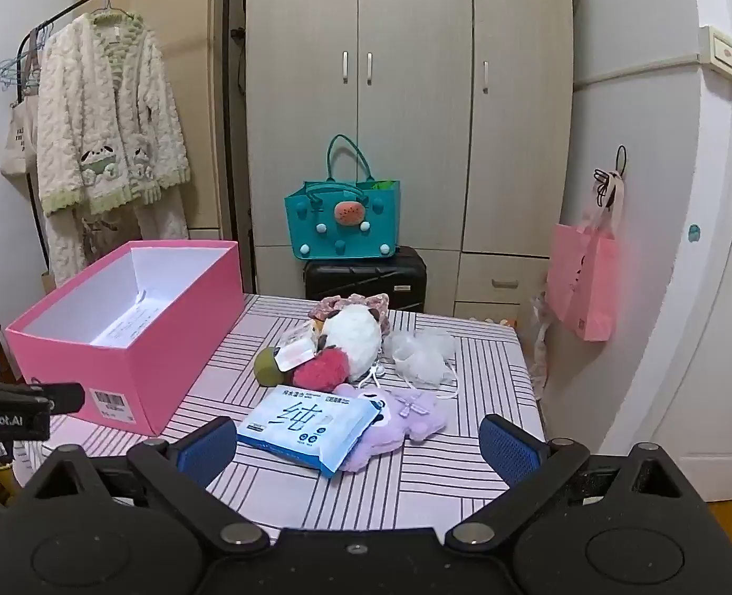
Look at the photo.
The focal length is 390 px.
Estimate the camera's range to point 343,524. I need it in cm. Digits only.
27.3
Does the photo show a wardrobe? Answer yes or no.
Yes
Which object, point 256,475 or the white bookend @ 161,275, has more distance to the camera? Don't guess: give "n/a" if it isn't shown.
n/a
